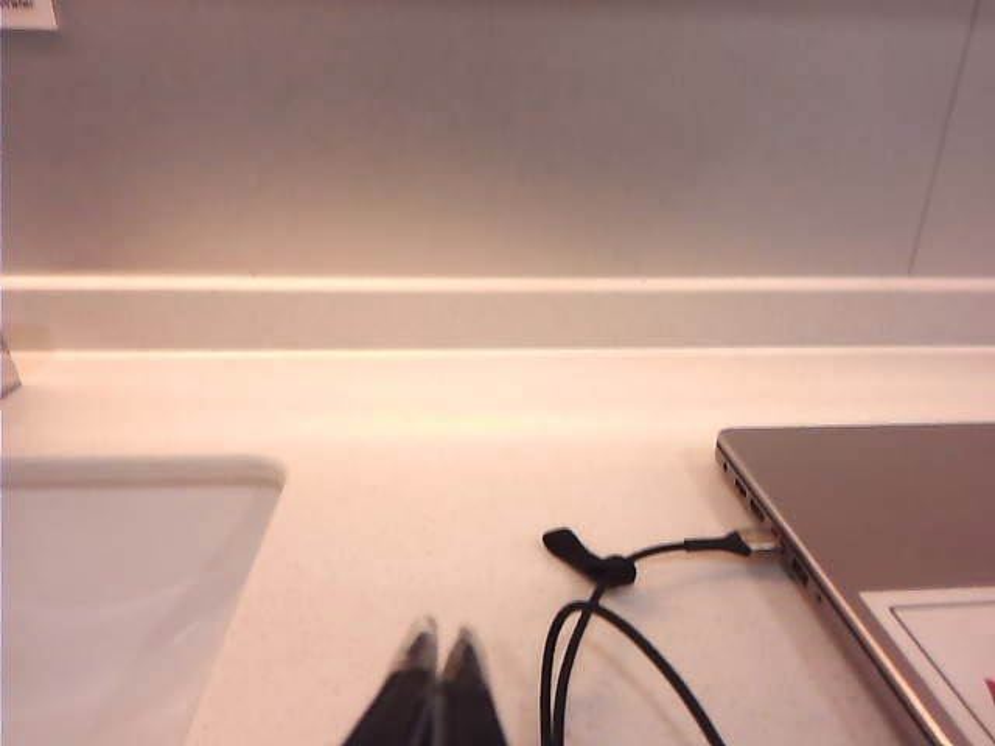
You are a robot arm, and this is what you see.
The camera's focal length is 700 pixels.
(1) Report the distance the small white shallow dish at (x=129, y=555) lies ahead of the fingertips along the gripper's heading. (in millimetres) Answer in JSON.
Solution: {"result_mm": 168}
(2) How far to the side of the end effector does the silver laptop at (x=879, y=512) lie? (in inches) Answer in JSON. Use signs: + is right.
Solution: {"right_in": 6.6}
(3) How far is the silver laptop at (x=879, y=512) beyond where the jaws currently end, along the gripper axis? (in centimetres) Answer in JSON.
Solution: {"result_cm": 17.8}
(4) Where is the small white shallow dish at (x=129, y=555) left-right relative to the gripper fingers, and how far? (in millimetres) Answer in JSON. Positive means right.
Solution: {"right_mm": -160}
